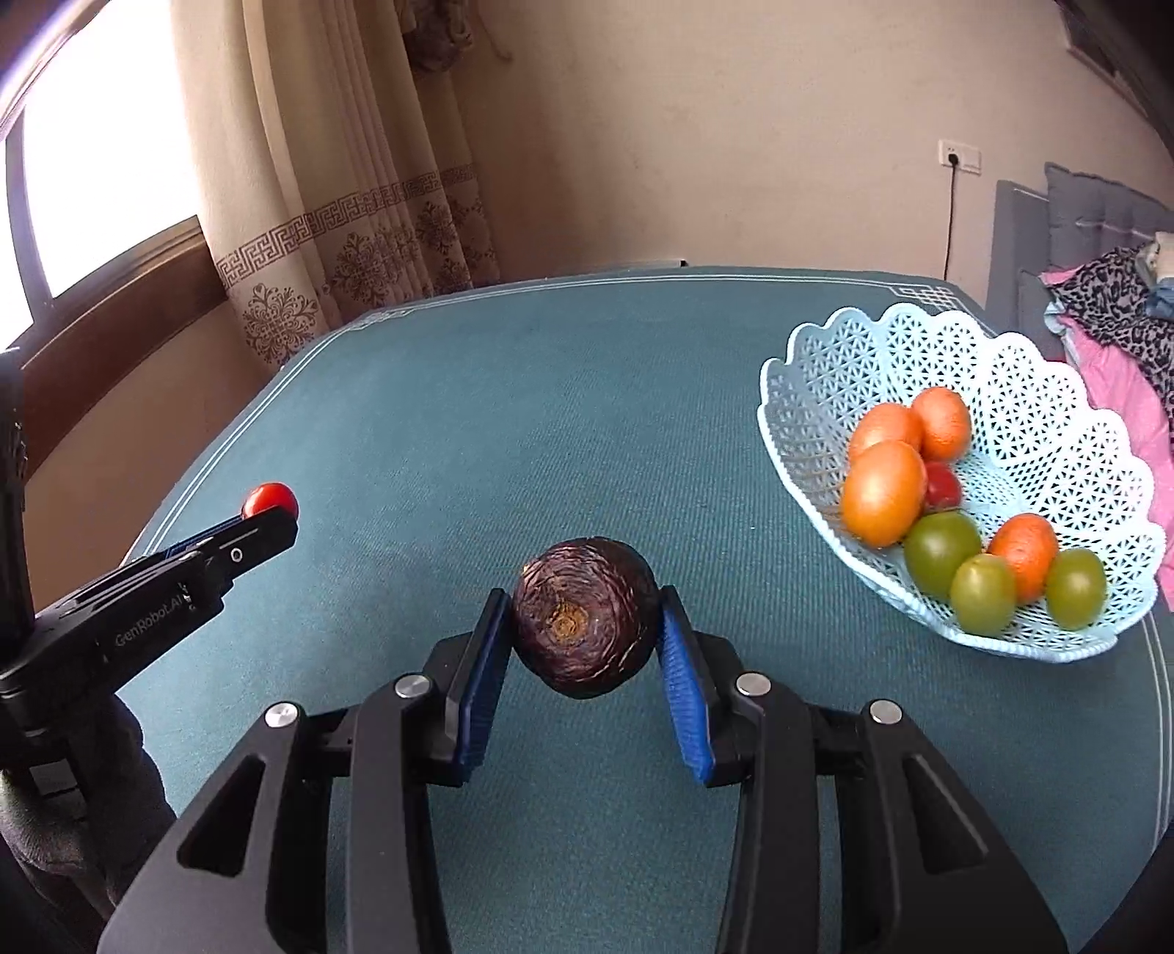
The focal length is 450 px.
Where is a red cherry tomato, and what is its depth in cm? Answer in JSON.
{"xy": [271, 494], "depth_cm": 16.5}
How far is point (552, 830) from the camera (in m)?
0.12
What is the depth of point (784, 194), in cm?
103.9
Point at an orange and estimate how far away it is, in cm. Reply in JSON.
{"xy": [882, 498], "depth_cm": 14.4}
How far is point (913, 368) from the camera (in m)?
0.21
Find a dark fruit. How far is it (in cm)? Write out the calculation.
Location: (585, 601)
Edges: (515, 620), (660, 615)
Span in pixels = sqrt((660 - 515)**2 + (620 - 615)**2) = 145 px
Actual span ~ 3.7 cm
Distance from the camera = focal length * actual span / span in pixels = 450 * 3.7 / 145 = 11.5 cm
